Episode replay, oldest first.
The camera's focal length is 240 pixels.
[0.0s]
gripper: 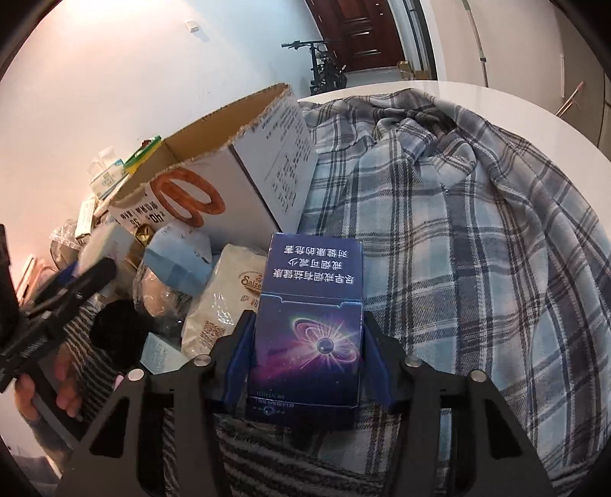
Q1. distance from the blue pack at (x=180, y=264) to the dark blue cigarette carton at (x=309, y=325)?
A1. 7.8 centimetres

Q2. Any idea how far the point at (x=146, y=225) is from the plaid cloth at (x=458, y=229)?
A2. I'd say 26.8 centimetres.

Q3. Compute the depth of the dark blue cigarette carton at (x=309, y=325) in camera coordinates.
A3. Looks like 10.4 centimetres.

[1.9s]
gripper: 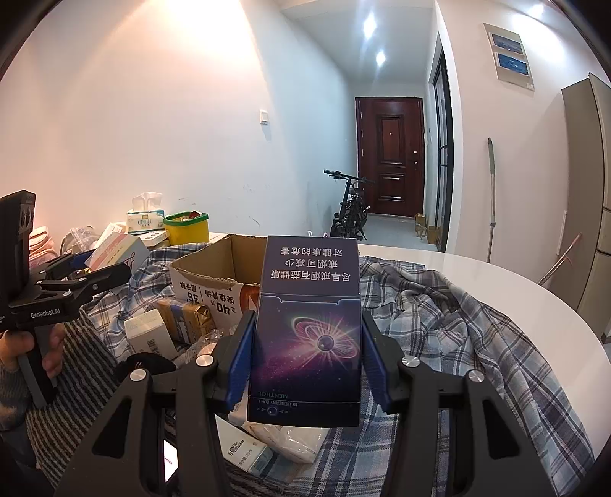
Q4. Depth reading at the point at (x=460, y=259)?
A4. Maybe 47.7 centimetres.

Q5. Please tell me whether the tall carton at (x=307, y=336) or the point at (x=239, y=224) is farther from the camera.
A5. The point at (x=239, y=224) is the more distant one.

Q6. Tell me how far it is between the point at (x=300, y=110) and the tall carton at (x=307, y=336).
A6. It comes to 210.6 centimetres.

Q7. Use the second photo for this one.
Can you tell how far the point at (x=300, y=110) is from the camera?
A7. Roughly 176.1 centimetres.

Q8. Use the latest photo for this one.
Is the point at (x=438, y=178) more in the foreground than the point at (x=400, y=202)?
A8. Yes

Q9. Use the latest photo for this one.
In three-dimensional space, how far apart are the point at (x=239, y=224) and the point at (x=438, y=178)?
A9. 261.7 centimetres

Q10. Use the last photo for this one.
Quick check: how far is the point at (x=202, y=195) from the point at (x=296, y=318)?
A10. Around 107.9 centimetres.

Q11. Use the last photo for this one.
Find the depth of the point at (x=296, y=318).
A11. 10.5 centimetres or so.

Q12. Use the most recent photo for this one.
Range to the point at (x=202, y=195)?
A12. Maybe 101.9 centimetres.

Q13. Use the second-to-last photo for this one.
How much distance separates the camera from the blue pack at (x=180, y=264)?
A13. That's 11.8 centimetres.

